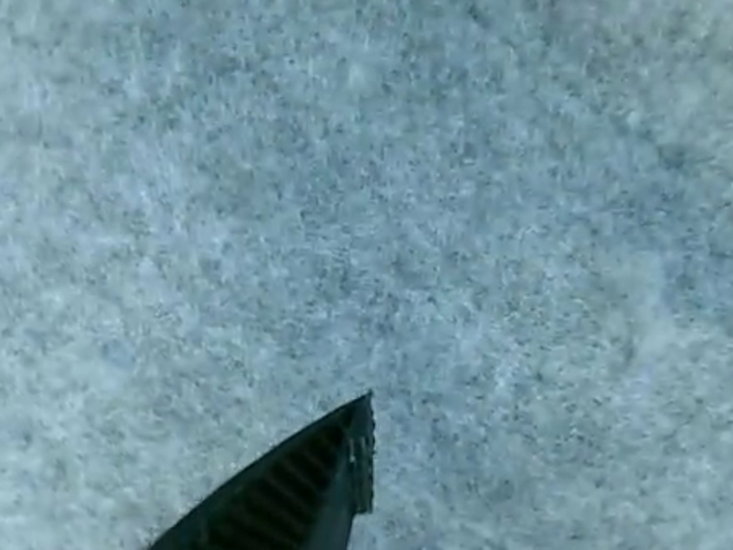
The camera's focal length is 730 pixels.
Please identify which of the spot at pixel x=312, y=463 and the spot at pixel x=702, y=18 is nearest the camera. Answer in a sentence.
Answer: The spot at pixel x=312, y=463 is nearer the lens.
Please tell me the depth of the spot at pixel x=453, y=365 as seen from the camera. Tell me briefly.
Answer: 147 mm, roughly.
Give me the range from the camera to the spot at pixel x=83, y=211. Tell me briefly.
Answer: Close to 160 mm.
